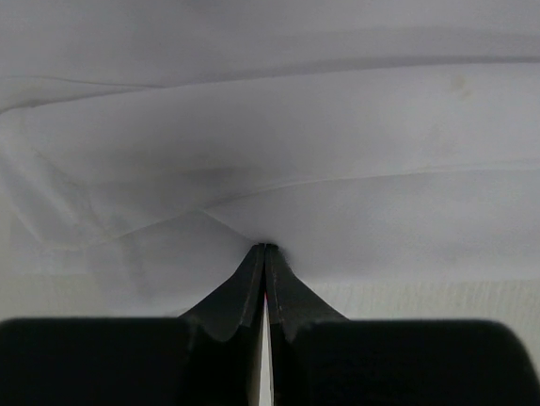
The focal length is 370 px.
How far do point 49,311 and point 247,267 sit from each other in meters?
0.112

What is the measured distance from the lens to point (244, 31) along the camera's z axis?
126 mm

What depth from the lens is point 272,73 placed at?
0.427 feet

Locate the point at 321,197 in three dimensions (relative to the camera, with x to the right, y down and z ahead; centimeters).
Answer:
(2.0, -0.2, 14.8)

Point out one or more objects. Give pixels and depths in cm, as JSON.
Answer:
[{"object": "white t-shirt", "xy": [341, 120], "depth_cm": 13.6}]

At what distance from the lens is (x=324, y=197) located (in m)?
0.148

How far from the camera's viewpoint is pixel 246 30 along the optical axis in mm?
126

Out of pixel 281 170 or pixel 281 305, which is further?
pixel 281 170

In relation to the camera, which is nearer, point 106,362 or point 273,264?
point 106,362

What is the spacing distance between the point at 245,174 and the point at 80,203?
67mm

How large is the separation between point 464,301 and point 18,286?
203 millimetres

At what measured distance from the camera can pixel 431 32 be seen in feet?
0.417

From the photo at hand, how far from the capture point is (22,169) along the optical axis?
14.0 centimetres

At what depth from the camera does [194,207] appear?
14.9cm

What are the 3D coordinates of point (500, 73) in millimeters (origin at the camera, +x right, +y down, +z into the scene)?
(81, -45, 130)

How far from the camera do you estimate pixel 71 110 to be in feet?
0.442

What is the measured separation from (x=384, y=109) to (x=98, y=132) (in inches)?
4.16

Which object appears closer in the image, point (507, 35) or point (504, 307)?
point (507, 35)
